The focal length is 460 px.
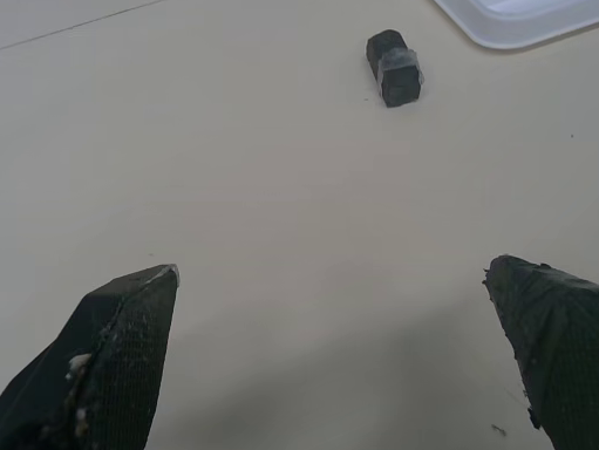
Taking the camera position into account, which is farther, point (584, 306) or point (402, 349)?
point (402, 349)

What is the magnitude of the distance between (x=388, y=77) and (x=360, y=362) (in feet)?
0.408

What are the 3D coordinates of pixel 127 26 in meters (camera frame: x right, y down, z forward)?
(-0.103, -0.119, 0.280)

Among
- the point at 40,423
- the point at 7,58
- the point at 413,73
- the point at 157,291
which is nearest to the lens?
the point at 40,423

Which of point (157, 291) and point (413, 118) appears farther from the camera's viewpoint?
point (413, 118)

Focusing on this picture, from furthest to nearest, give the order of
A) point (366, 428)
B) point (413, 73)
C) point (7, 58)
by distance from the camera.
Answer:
point (7, 58) → point (413, 73) → point (366, 428)

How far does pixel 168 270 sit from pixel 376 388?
61 mm

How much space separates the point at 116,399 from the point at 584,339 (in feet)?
0.229

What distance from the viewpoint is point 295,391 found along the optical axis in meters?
0.120

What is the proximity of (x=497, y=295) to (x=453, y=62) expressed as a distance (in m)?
0.155

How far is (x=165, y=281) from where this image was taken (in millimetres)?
94

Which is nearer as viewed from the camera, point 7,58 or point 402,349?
point 402,349

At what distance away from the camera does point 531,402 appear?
83 millimetres

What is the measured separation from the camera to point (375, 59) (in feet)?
0.681

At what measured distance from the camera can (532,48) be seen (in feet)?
0.708

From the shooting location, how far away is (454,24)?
0.763 ft

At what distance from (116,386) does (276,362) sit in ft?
0.214

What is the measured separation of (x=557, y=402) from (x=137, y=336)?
0.070m

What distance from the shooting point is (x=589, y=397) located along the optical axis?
0.068 metres

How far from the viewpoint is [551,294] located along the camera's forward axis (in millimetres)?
78

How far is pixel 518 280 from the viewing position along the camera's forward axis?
8.8cm

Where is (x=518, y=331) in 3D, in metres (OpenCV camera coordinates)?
(0.041, 0.020, 0.087)

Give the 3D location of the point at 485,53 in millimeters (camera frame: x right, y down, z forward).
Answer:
(87, -80, 218)
